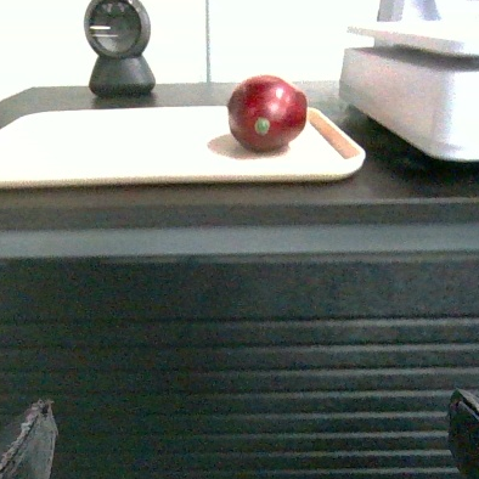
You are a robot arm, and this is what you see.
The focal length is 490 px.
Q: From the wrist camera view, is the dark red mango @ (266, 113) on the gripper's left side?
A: no
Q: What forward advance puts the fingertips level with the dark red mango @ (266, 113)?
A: In the gripper's forward direction, the gap from the tips to the dark red mango @ (266, 113) measures 0.310 metres.
